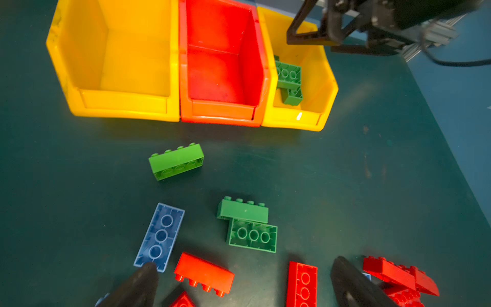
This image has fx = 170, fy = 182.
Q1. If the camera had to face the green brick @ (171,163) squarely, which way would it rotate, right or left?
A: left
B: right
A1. A: left

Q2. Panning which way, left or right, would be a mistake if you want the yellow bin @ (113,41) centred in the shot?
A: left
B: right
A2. B: right

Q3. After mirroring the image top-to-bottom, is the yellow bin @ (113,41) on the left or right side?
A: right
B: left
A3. B: left

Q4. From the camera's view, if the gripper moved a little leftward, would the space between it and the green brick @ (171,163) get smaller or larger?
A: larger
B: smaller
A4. B: smaller

